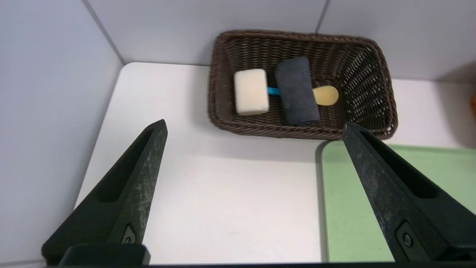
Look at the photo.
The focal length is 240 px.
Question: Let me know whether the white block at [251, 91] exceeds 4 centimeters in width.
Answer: Yes.

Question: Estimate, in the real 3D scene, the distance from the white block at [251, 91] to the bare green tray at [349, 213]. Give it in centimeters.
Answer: approx 27.7 centimeters

